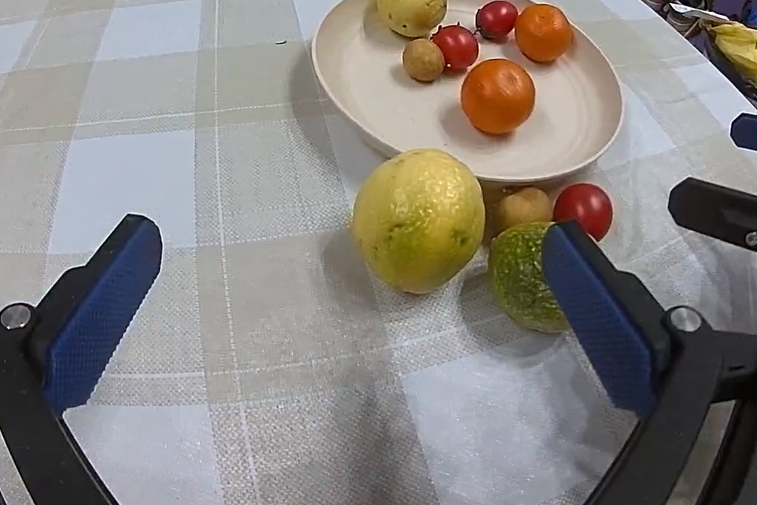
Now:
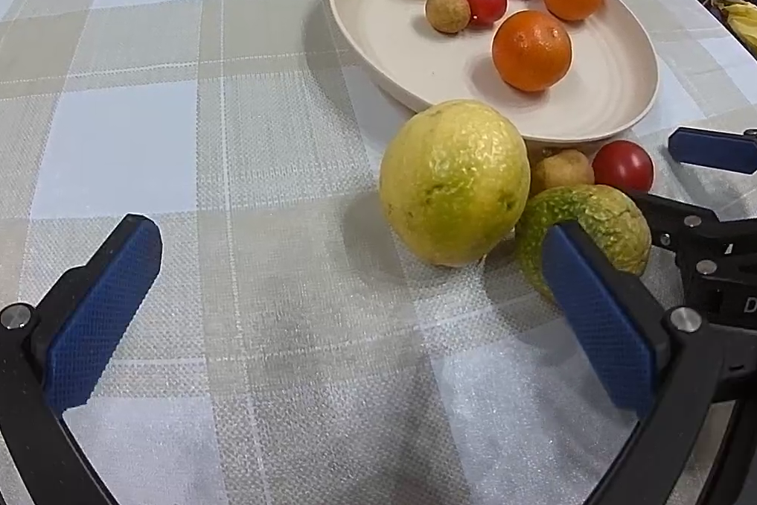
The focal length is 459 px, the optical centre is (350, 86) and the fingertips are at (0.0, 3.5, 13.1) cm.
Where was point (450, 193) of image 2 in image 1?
[408, 231]
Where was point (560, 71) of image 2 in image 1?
[523, 115]
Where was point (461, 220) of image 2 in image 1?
[419, 254]
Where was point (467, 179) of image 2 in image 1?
[423, 219]
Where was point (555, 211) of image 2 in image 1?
[526, 240]
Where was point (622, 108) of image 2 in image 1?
[587, 144]
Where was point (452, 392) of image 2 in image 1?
[420, 404]
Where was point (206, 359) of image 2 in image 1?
[204, 373]
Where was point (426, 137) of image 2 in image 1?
[389, 182]
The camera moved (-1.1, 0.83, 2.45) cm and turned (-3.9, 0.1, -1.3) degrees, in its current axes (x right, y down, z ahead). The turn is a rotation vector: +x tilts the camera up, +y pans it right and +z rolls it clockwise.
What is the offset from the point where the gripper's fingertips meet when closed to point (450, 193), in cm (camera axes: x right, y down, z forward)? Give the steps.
Same point in image 1: (408, 231)
Lens distortion: small
With the camera's turn undone = (408, 231) rotated by (3.9, -0.1, 1.3) degrees = (403, 199)
Parallax in x = 403 - 450 = -47 px
Pixels from centre = 403 - 350 = 53 px
Depth = (focal length × move right - pixels from centre × move ahead) / parallax = (459 × (-1.1) - 53 × 2.45) / (-47) = (-504.9 - 129.85) / (-47) = -634.75 / (-47) = 13.5 cm
Right of the camera ≈ 3.0 cm
Down from the camera ≈ 3.3 cm
Offset = (right, down, depth) - fingertips = (3.0, 3.3, 13.5) - (0.0, 3.5, 13.1) = (3.0, -0.2, 0.4) cm
Is that point where the fingertips would close? maybe
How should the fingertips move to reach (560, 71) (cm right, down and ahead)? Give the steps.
Same point in image 1: (523, 115)
Lens distortion: too large to triangulate
Estimated depth ≈ 21.3 cm
Right of the camera ≈ 10.5 cm
Down from the camera ≈ -0.7 cm
Offset = (right, down, depth) - fingertips = (10.5, -0.7, 21.3) - (0.0, 3.5, 13.1) = (10.5, -4.2, 8.2) cm
Is that point where the fingertips would close? no
